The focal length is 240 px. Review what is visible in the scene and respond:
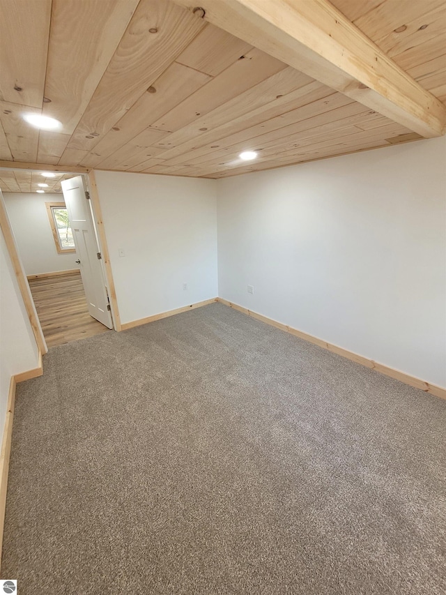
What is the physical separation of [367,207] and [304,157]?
0.81m

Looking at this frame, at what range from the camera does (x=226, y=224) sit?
12.9ft

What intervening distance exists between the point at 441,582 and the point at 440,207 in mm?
2261

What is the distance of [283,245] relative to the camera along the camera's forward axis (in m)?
3.14

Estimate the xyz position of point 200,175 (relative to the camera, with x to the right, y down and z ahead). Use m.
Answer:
(-0.33, -1.80, 3.51)

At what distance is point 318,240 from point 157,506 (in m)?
2.74

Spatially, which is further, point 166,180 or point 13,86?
point 166,180

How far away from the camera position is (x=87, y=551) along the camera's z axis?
118cm

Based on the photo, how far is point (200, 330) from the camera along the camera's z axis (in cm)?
343

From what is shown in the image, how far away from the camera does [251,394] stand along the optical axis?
2.21 metres

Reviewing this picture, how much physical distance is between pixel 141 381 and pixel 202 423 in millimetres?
826

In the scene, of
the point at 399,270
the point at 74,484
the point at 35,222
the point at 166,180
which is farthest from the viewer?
the point at 35,222

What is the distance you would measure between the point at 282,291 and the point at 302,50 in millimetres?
2780

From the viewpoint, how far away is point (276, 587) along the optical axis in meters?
1.07

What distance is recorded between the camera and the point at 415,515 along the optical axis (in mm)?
1316

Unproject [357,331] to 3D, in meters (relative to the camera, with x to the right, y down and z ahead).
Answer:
(1.48, 0.38, 2.61)

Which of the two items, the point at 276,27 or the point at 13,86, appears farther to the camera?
the point at 13,86

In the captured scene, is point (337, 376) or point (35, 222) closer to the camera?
point (337, 376)

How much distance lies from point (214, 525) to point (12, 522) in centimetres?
111

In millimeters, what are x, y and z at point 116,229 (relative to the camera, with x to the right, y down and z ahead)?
(-1424, -900, 3162)

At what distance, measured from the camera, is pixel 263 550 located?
1.18 m

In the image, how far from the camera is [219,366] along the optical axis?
103 inches

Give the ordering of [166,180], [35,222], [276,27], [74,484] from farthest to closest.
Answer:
[35,222] > [166,180] > [74,484] > [276,27]
